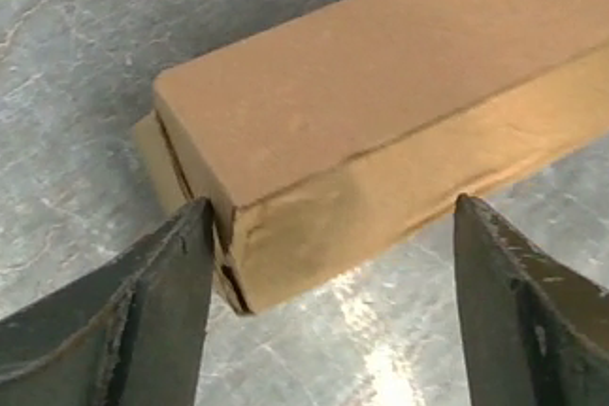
### What distance along the pointing axis separates the jaws from the cardboard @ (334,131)?
0.018 meters

